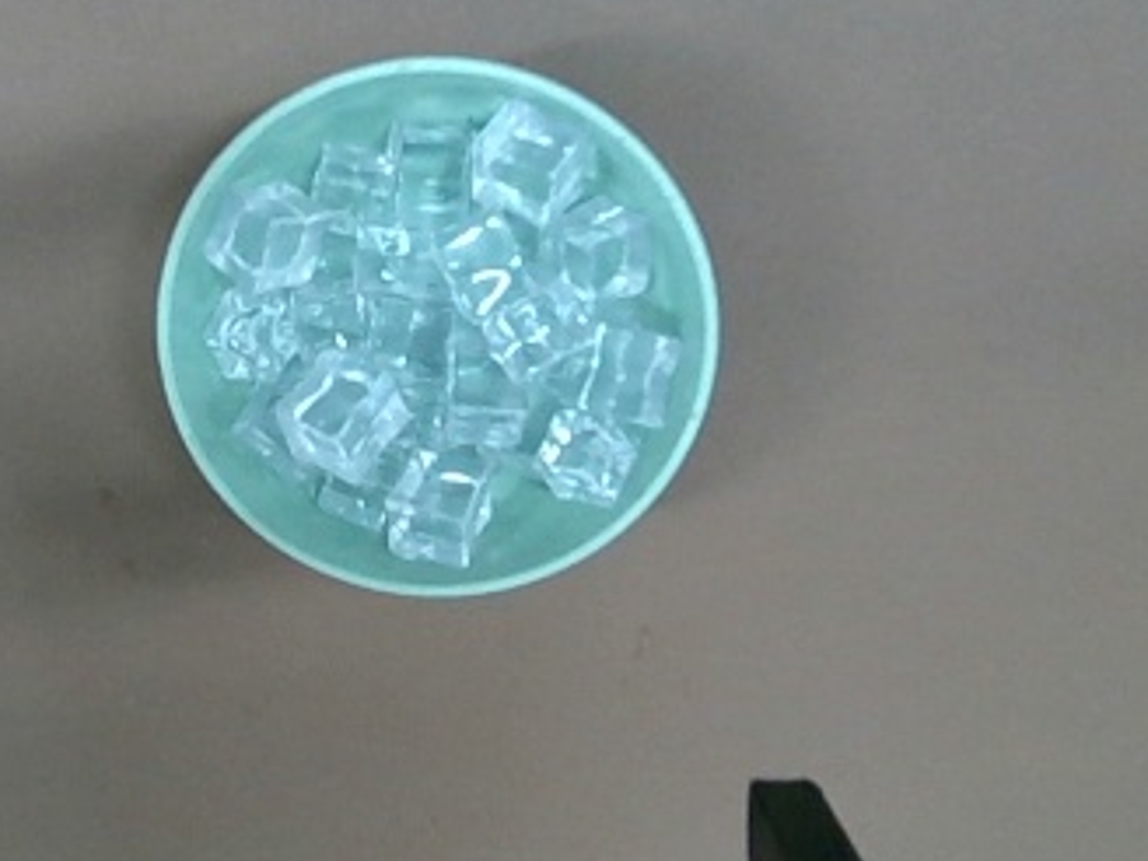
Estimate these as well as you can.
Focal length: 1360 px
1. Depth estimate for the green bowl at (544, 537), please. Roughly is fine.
14 in
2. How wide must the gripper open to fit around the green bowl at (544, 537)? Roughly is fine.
5 in
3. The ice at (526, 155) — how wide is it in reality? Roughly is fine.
1 in
